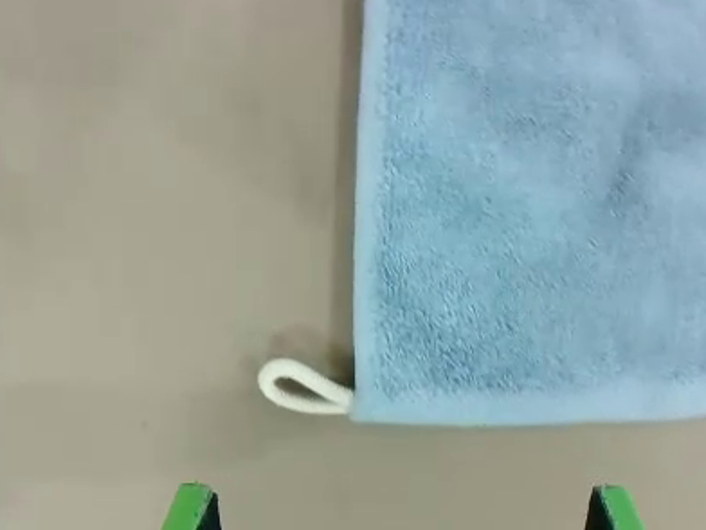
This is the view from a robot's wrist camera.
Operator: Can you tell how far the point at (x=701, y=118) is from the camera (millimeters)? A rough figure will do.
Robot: About 185 millimetres.
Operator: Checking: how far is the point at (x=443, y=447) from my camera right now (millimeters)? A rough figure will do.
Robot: Close to 225 millimetres.
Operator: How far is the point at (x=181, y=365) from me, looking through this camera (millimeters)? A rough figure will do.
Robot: Around 208 millimetres.
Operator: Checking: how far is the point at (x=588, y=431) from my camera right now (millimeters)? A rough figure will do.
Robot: Maybe 227 millimetres.
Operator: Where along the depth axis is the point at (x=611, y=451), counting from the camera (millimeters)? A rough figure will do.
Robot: Looks like 231 millimetres.
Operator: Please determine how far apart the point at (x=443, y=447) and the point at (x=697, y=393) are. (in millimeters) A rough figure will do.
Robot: Looks like 101 millimetres.
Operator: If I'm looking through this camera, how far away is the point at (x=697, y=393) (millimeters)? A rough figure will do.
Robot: About 222 millimetres from the camera.
